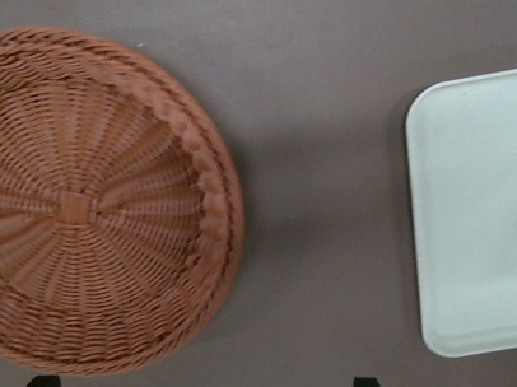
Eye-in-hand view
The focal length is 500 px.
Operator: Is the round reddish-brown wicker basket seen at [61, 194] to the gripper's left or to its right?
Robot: Left.
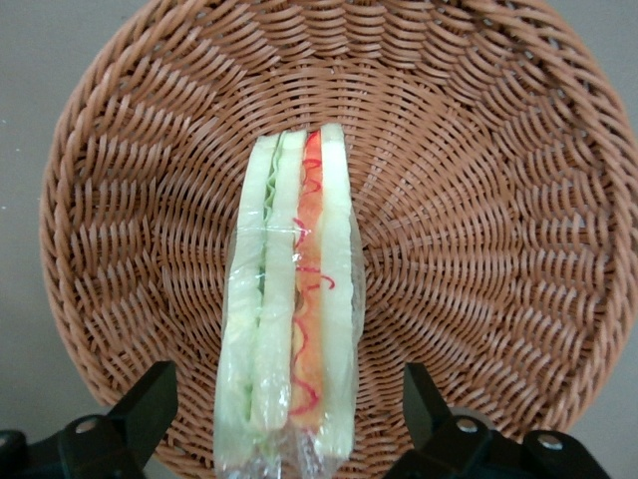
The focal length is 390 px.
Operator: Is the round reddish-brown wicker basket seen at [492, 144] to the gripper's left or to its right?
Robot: Right.
